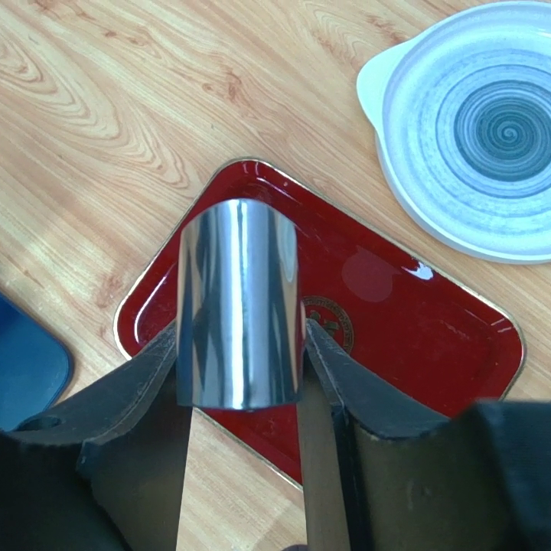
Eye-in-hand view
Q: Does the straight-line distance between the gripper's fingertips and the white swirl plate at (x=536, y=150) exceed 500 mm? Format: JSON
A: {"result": false}
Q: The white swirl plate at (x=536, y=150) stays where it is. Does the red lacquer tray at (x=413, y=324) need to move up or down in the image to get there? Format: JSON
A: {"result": "up"}
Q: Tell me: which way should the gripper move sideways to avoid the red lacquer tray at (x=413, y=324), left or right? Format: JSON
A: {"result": "left"}
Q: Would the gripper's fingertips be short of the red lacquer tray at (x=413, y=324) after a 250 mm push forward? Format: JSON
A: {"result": false}
